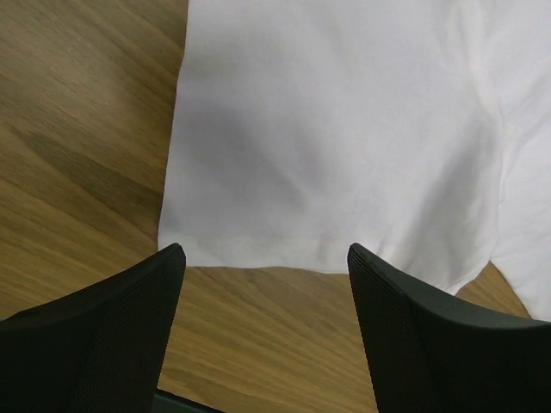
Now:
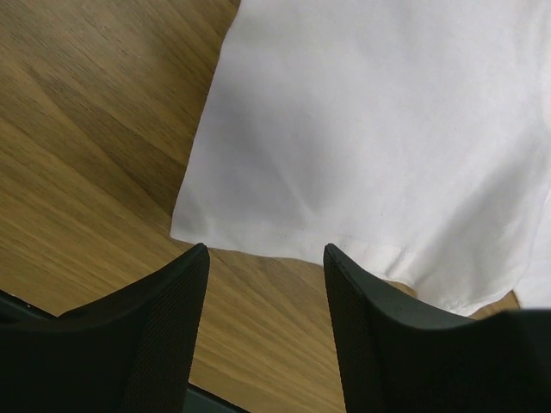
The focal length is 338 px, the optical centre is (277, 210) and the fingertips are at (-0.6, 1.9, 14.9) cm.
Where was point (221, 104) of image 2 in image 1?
[187, 133]
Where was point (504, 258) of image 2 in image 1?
[472, 237]
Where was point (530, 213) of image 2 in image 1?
[489, 192]
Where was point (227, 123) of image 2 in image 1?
[194, 149]
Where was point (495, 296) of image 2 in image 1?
[471, 274]
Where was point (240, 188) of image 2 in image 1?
[215, 206]
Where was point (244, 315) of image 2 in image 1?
[242, 328]
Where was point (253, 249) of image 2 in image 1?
[238, 263]
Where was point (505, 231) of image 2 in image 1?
[469, 213]
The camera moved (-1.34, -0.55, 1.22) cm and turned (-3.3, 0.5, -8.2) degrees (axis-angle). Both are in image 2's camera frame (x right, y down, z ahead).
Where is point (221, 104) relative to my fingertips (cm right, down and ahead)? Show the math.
Same point in image 1: (187, 133)
Lens distortion: small
Corrected for the turn = (187, 133) rotated by (3.3, -0.5, 8.2) degrees = (196, 100)
Shift in x = 196 − 221 = -25 px
Pixels from centre = 196 − 277 = -81 px
Depth = (focal length × move right − pixels from centre × move ahead) ÷ shift = (338 × (-1.34) − (-81) × 1.22) ÷ (-25) = (-452.92 − (-98.82)) ÷ (-25) = -354.1 ÷ (-25) = 14.2 cm
Right of the camera = (x − centre x) × depth ÷ focal length = (221 − 277) × 14.2 ÷ 338 = -2.4 cm
Down from the camera = (y − centre y) × depth ÷ focal length = (104 − 210) × 14.2 ÷ 338 = -4.5 cm
Offset = (right, down, depth) − fingertips = (-2.4, -4.5, 14.2) − (-0.6, 1.9, 14.9) = (-1.8, -6.4, -0.7) cm
Between the fingers? no
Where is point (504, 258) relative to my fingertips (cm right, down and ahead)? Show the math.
Same point in image 1: (472, 237)
Lens distortion: small
Corrected for the turn = (472, 237) rotated by (3.3, -0.5, 8.2) degrees = (463, 244)
Shift in x = 463 − 504 = -41 px
Pixels from centre = 463 − 277 = 186 px
Depth = (focal length × move right − pixels from centre × move ahead) ÷ shift = (338 × (-1.34) − 186 × 1.22) ÷ (-41) = (-452.92 − 226.92) ÷ (-41) = -679.84 ÷ (-41) = 16.6 cm
Right of the camera ≈ 11.3 cm
Down from the camera ≈ 2.4 cm
Offset = (right, down, depth) − fingertips = (11.3, 2.4, 16.6) − (-0.6, 1.9, 14.9) = (11.9, 0.5, 1.7) cm
Between the fingers? no
